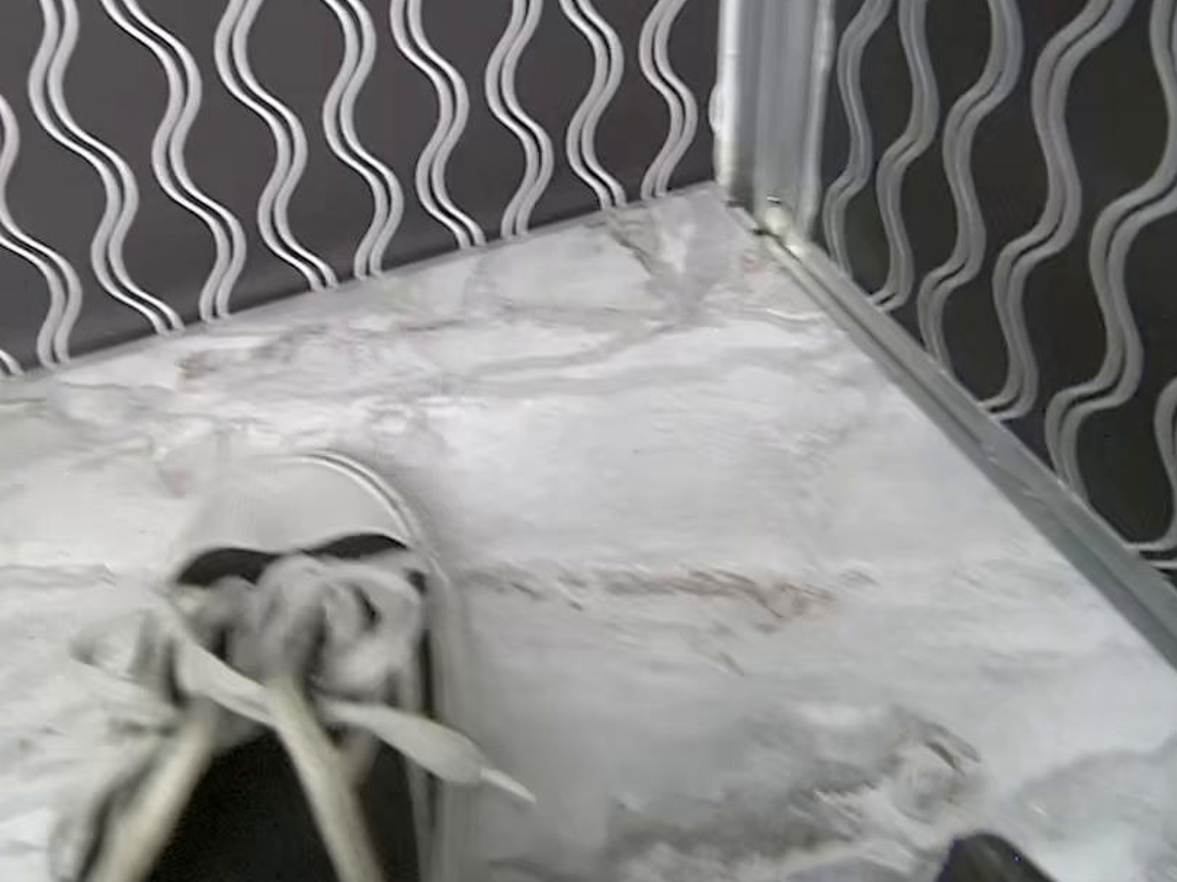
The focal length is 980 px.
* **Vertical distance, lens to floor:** 26.6cm.
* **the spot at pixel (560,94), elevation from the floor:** 5.6cm.
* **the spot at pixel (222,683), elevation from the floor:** 8.4cm.
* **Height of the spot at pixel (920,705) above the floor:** 0.0cm.
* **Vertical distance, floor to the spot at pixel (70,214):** 5.6cm.
